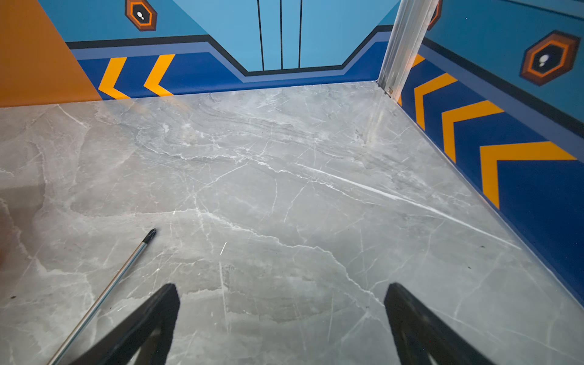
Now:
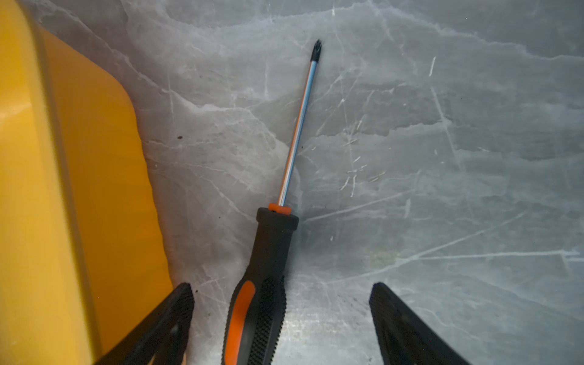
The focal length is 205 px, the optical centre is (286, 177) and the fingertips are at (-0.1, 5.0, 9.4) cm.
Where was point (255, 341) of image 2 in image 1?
out of view
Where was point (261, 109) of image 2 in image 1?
[95, 274]
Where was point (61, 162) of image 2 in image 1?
out of view
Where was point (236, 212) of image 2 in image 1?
out of view
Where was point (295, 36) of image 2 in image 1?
[144, 224]
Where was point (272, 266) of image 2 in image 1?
out of view
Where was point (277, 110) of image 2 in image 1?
[106, 276]
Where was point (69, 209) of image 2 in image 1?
out of view
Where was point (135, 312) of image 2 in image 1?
out of view
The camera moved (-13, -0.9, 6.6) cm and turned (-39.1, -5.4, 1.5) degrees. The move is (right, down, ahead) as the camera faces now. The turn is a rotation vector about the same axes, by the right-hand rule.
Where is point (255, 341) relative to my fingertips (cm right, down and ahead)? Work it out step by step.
In image 1: out of view, so can't triangulate
Depth ≈ 9.8 cm
Right of the camera ≈ -1.5 cm
Down from the camera ≈ 7.3 cm
From the fingertips = (right, down, depth) − fingertips = (-1.5, 7.3, 9.8) − (-0.1, 5.0, 9.4) = (-1.4, 2.3, 0.4) cm
Between the fingers? no
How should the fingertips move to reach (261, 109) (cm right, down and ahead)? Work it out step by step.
In image 1: (95, 274)
Lens distortion: small
Corrected for the turn = (95, 274) rotated by (39.1, 5.4, -1.5) degrees = (140, 129)
Disparity in x = 140 − 261 = -121 px
Pixels from centre = 140 − 286 = -146 px
Depth = (focal length × move right − pixels from centre × move ahead) ÷ disparity = (205 × (-13) − (-146) × 6.6) ÷ (-121) = (-2665 − (-963.6)) ÷ (-121) = -1701.4 ÷ (-121) = 14.1 cm
Right of the camera ≈ -1.7 cm
Down from the camera ≈ -4.3 cm
From the fingertips = (right, down, depth) − fingertips = (-1.7, -4.3, 14.1) − (-0.1, 5.0, 9.4) = (-1.6, -9.3, 4.7) cm
Between the fingers? no
